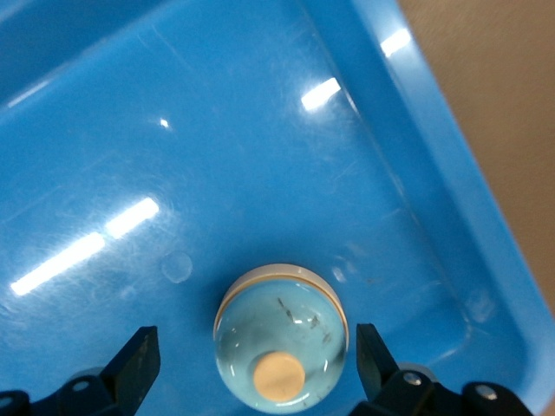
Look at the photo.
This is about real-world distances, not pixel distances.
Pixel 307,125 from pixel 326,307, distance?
Around 84 millimeters
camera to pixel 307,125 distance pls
Around 161 millimeters
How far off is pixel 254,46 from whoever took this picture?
Around 156 millimeters
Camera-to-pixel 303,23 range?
Around 155 millimeters
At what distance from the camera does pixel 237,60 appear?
Around 157 millimeters
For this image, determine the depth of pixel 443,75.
Around 160 millimeters
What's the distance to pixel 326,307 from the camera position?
Around 144 millimeters
